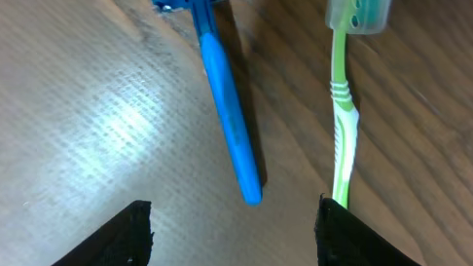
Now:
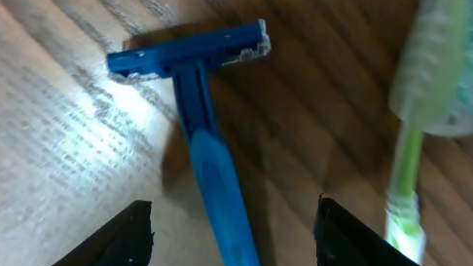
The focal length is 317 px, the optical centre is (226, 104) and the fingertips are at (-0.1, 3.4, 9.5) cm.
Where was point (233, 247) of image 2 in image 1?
[229, 119]
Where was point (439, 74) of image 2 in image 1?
out of view
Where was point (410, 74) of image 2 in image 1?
out of view
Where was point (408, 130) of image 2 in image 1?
[335, 35]
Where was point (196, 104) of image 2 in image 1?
[204, 17]
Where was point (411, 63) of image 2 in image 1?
out of view
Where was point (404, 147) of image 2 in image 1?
[335, 47]
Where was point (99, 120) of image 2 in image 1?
[142, 44]
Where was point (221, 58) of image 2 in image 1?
out of view
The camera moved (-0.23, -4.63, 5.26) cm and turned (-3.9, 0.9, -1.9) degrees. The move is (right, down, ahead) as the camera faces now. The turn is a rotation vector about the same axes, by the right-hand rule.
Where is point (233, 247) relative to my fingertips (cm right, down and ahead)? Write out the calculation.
Same point in image 1: (229, 119)
Lens distortion: small
Corrected for the turn = (229, 119) rotated by (3.9, -0.9, 1.9) degrees = (224, 97)
Shift in y = 97 - 247 = -150 px
Pixels from centre = 97 - 104 = -7 px
Depth = (focal length * move down - pixels from centre * move ahead) / shift = (317 * (-4.63) - (-7) * 5.26) / (-150) = (-1467.71 - (-36.82)) / (-150) = -1430.89 / (-150) = 9.5 cm
Right of the camera = (x - centre x) * depth / focal length = (233 - 226) * 9.5 / 317 = 0.2 cm
Down from the camera = (y - centre y) * depth / focal length = (247 - 104) * 9.5 / 317 = 4.3 cm
From the fingertips = (right, down, depth) - fingertips = (0.2, 4.3, 9.5) - (-0.1, 3.4, 9.5) = (0.3, 0.9, 0.0) cm
Between the fingers? yes
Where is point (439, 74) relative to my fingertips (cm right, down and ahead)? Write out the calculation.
Same point in image 1: out of view, so can't triangulate
Estimated depth ≈ 7.7 cm
Right of the camera = (x - centre x) * depth / focal length = (439 - 226) * 7.7 / 317 = 5.2 cm
Down from the camera = (y - centre y) * depth / focal length = (74 - 104) * 7.7 / 317 = -0.7 cm
From the fingertips = (right, down, depth) - fingertips = (5.2, -0.7, 7.7) - (-0.1, 3.4, 9.5) = (5.3, -4.1, -1.8) cm
Between the fingers? no
